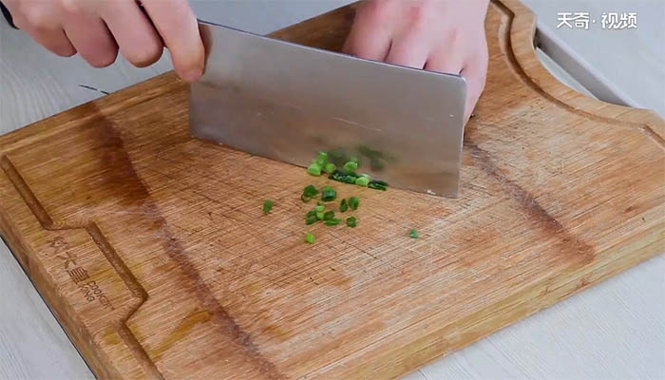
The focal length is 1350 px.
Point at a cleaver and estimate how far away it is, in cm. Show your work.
Position in the image: (330, 110)
Edge pixels: (200, 78), (461, 141)
Span in the image = √((461 − 200)² + (141 − 78)²) = 268 px
Physical span ≈ 19.5 cm
Depth = focal length × physical span ÷ span in the image = 1350 × 19.5 ÷ 268 = 98.2 cm
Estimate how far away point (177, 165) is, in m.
1.012
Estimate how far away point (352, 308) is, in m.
0.920
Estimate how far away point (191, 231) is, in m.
0.966
